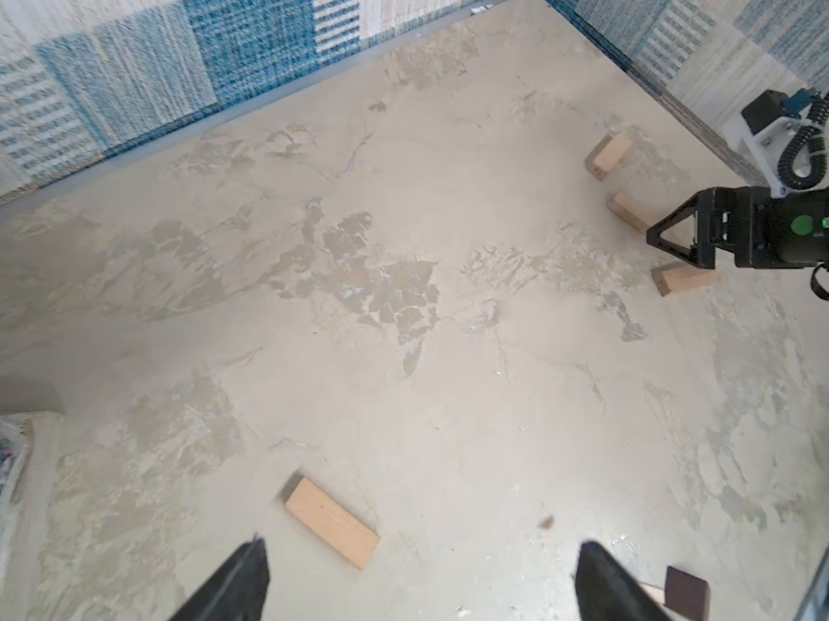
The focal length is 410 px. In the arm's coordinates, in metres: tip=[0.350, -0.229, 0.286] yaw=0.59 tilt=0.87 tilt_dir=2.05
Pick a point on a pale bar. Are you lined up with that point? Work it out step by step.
Pale bar: at (332, 521)
Spot straight below the gripper: (374, 487)
Gap right in the image ≈ -0.032 m
Gap up in the image ≈ -0.022 m
Image right, in the arm's axes = (cos(yaw), sin(yaw)) = (cos(0.59), sin(0.59)) = (0.831, 0.556)
Image up, in the arm's axes = (-sin(yaw), cos(yaw)) = (-0.556, 0.831)
Move = gap right × image right + gap up × image up = -0.032 × (0.831, 0.556) + (-0.022) × (-0.556, 0.831) = (-0.014, -0.036) m
Target = tip + move = (0.350, -0.229) + (-0.014, -0.036) = (0.336, -0.265) m
Length of the move = √((-0.014)² + (-0.036)²) = 0.039 m
Lined up (within 0.02 m)? 0.039 ≥ 0.02, so no
